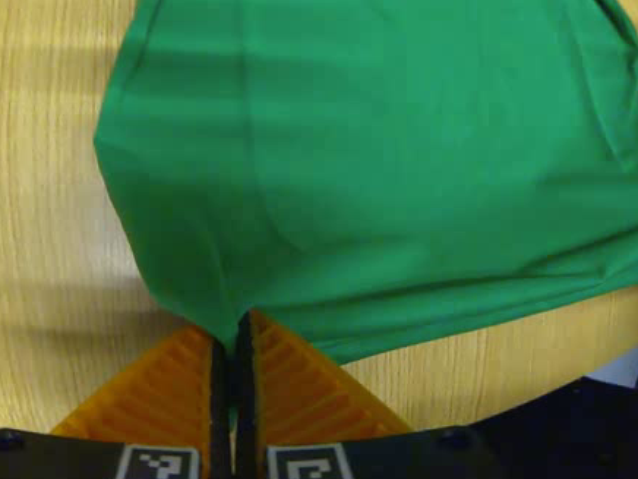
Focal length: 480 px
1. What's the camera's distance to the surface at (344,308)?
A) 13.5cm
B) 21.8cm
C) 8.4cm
B) 21.8cm
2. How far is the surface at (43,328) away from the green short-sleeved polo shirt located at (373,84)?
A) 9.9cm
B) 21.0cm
B) 21.0cm
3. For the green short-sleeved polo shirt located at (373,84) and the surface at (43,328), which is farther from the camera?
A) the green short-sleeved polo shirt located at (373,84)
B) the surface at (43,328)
A) the green short-sleeved polo shirt located at (373,84)
